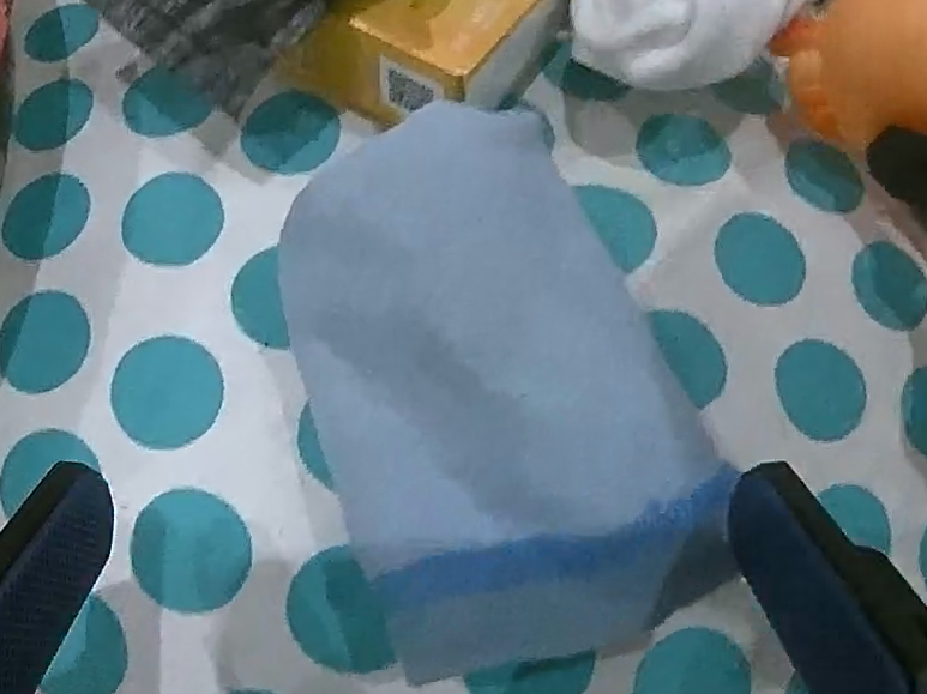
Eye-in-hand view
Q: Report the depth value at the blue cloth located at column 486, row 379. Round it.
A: 11 centimeters
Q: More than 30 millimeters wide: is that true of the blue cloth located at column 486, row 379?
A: Yes
